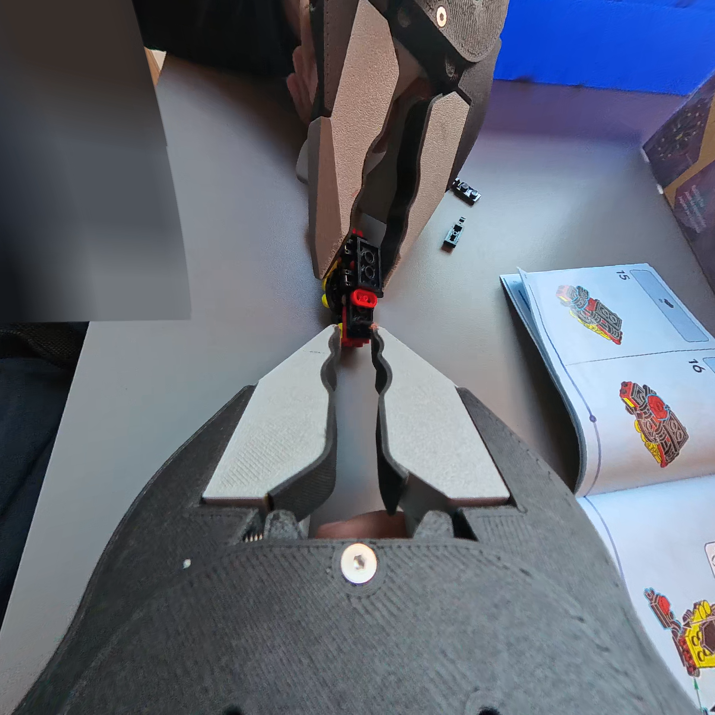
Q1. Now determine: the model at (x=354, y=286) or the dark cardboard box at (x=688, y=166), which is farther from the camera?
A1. Probably the dark cardboard box.

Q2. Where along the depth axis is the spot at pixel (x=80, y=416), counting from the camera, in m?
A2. 0.146 meters from the camera.

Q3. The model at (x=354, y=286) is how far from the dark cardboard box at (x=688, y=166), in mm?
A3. Roughly 247 millimeters.

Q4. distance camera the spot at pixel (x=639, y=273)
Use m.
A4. Close to 0.190 meters.

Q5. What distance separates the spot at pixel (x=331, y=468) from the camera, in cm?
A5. I'd estimate 7.8 centimeters.

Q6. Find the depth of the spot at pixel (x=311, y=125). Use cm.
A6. Roughly 12.4 centimeters.

